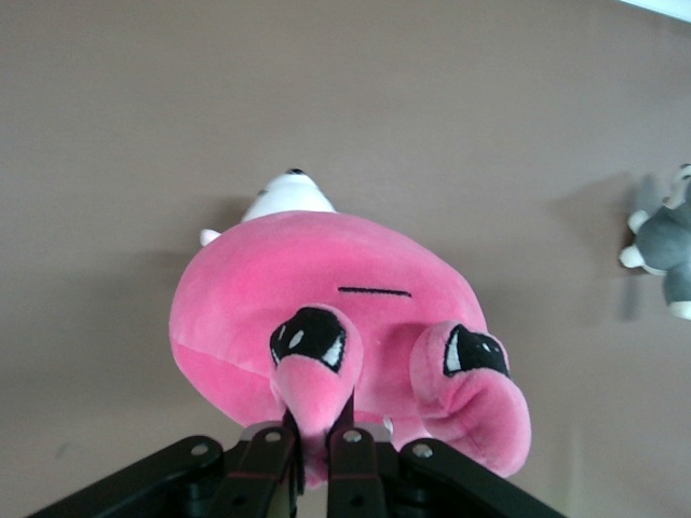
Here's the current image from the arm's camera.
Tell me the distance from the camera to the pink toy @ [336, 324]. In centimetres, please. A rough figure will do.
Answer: 15 centimetres
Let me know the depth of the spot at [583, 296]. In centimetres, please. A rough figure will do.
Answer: 76 centimetres
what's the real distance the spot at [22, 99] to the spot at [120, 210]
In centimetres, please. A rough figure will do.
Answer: 14 centimetres
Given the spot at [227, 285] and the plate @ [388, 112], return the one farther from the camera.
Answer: not in the image
